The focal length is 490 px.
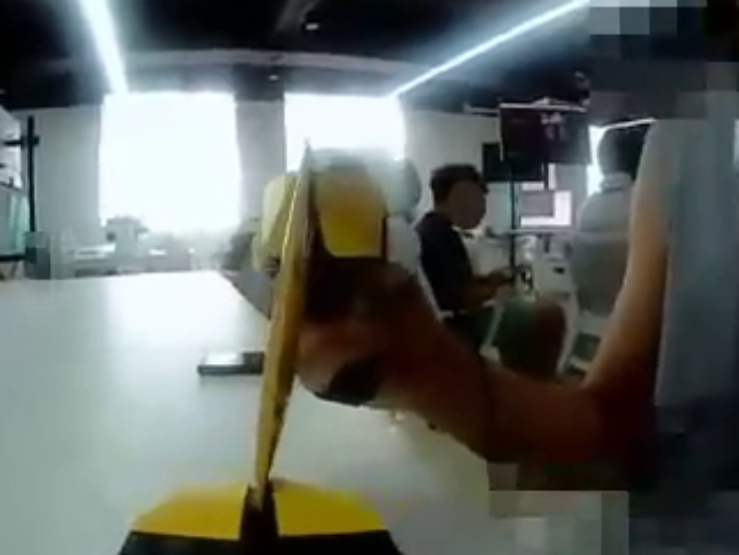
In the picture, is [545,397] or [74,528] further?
[545,397]

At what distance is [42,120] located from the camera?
13.935 ft

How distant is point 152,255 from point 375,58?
3313mm

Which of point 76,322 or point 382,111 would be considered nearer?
point 76,322

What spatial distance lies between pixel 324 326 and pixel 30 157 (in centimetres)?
221.6

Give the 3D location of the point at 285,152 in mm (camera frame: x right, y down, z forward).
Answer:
(-885, -1353, 5091)

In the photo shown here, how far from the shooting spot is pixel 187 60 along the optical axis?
4306 millimetres

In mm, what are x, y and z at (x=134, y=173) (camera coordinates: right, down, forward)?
(-2441, -1103, 4597)

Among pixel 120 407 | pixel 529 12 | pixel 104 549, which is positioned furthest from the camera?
pixel 529 12

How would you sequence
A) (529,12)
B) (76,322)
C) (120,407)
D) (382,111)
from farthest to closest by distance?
(382,111) → (529,12) → (76,322) → (120,407)

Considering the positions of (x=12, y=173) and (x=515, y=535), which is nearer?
(x=515, y=535)

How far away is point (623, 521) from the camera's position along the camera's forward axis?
0.257 metres

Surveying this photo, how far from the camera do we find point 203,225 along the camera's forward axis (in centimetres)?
482.9

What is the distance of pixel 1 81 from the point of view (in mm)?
3746

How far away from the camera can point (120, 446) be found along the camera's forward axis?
363 mm

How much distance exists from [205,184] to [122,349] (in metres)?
4.492

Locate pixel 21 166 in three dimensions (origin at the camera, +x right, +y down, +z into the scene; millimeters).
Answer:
(-1762, -575, 1989)

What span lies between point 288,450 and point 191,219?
4805mm

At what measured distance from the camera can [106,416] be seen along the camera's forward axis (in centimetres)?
42.4

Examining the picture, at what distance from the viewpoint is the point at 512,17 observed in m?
4.023

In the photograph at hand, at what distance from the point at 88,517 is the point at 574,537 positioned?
30.9cm

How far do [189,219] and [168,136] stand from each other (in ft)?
3.072

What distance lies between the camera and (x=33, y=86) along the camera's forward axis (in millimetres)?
4160
